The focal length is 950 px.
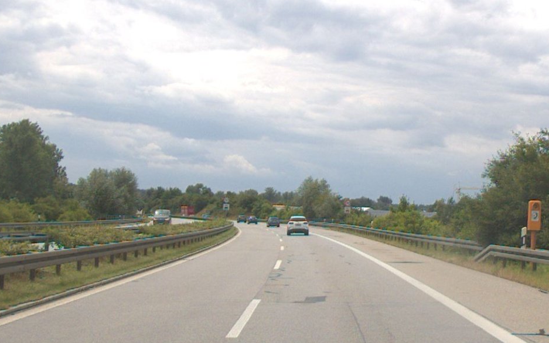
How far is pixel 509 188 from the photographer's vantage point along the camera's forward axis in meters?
32.9

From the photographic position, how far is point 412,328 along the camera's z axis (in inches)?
525

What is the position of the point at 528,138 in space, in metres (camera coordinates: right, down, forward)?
(8.74, -1.08, 32.20)

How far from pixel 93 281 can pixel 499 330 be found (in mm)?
12074

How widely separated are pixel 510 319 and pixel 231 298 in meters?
6.80

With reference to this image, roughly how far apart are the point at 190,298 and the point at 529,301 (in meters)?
6.73

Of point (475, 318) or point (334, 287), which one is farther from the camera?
point (334, 287)

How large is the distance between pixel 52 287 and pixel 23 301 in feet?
9.15

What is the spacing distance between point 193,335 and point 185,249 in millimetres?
31601

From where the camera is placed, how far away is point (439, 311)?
15.8 meters

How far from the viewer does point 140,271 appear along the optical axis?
27.7 m

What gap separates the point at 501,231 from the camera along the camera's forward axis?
32.6 m

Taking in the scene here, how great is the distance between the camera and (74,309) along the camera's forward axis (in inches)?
667

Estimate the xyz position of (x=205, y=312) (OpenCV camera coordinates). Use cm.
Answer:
(-117, 229, 1611)

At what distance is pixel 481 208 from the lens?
33208 millimetres

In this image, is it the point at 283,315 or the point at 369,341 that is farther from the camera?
the point at 283,315

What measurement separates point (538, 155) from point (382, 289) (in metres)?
14.6

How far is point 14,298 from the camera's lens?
56.0 ft

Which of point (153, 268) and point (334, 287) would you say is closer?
point (334, 287)

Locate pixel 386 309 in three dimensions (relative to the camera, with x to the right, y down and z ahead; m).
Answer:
(1.94, 2.29, 16.27)

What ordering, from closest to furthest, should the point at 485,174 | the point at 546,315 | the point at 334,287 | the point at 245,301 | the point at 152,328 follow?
1. the point at 152,328
2. the point at 546,315
3. the point at 245,301
4. the point at 334,287
5. the point at 485,174

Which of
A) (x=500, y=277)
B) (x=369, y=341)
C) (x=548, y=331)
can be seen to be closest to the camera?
(x=369, y=341)

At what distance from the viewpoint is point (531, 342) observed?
1157cm
